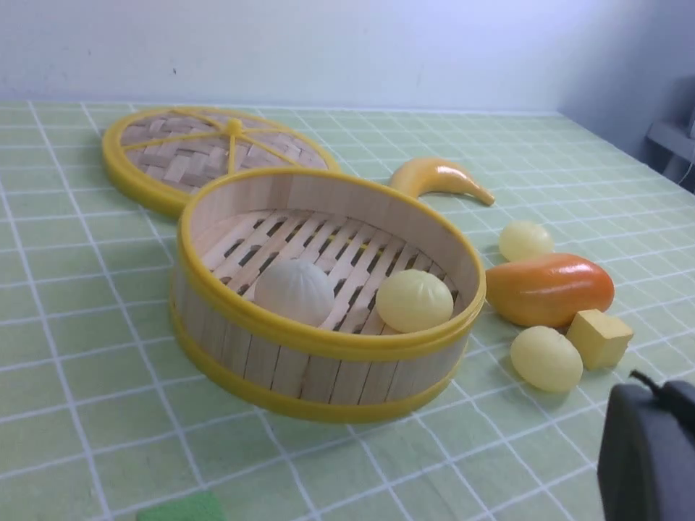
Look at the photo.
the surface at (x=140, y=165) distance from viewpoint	578 millimetres
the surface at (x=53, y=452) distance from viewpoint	350 millimetres
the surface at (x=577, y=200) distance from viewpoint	816 millimetres
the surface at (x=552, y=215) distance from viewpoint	756 millimetres
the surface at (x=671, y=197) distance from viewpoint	917 millimetres
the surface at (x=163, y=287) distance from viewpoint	480 millimetres
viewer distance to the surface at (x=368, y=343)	379 millimetres
